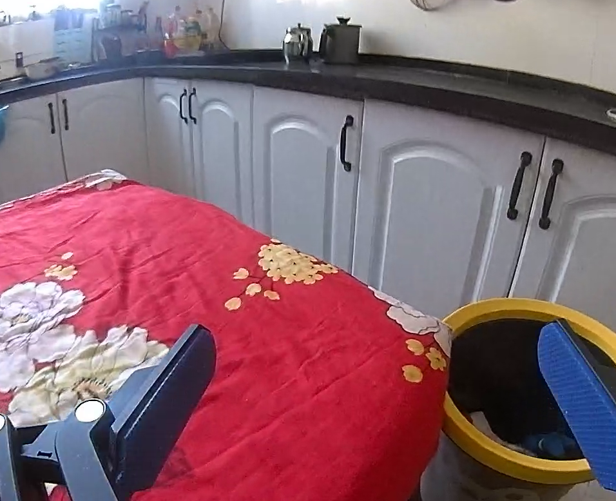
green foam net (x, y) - can't see any green foam net
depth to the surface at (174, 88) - 138.6 cm
